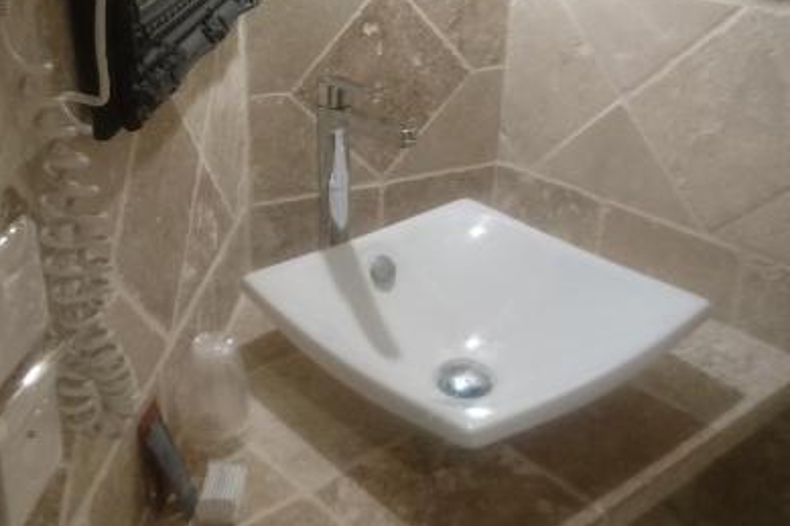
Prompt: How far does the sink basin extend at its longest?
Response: about 435 mm

